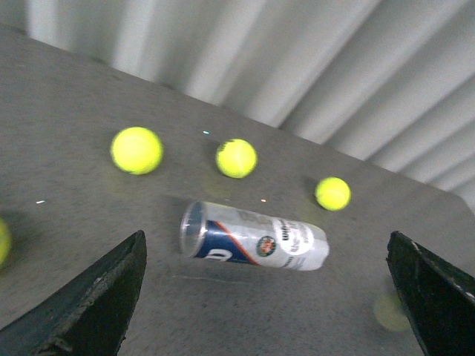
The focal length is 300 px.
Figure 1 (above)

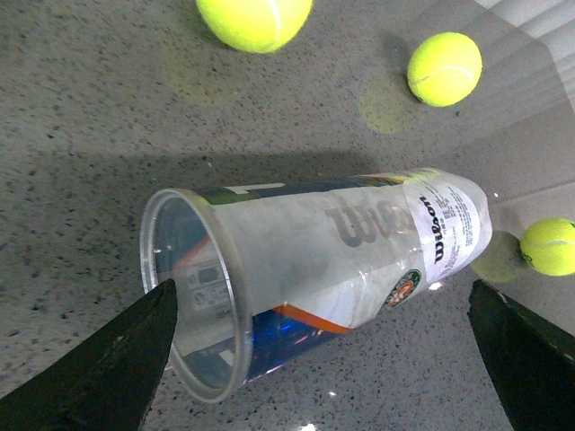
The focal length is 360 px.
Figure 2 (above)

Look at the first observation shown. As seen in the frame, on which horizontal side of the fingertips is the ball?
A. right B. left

B

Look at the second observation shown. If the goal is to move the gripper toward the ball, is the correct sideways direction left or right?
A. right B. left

A

